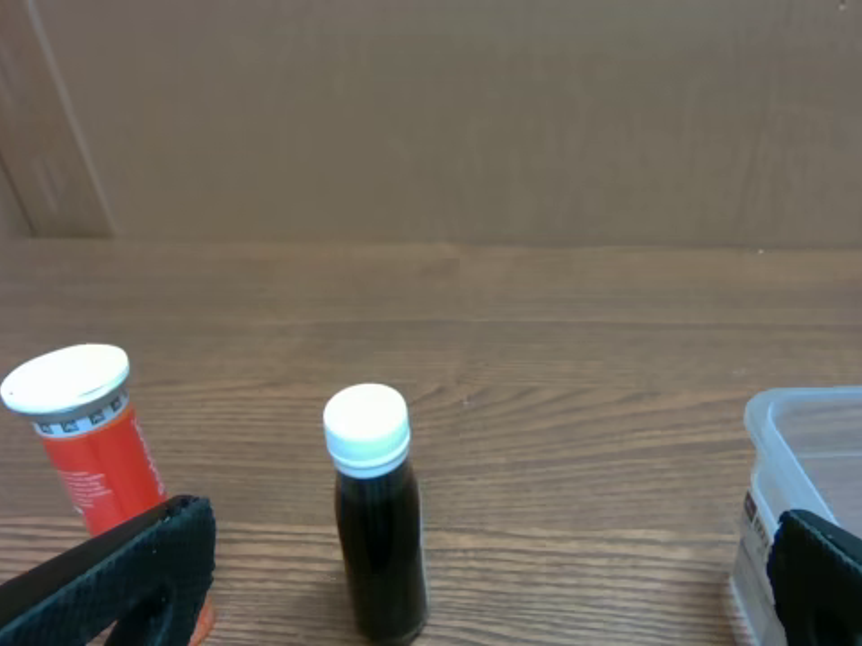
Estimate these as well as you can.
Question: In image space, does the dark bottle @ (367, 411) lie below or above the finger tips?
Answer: In the photo, the dark bottle @ (367, 411) is above the finger tips.

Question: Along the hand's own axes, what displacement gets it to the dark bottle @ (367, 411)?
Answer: Move the gripper 4.3 centimeters left, 4.7 centimeters down and 10.1 centimeters forward.

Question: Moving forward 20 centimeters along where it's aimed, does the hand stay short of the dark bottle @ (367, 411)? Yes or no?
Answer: no

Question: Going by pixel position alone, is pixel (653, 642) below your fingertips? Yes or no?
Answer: Yes.

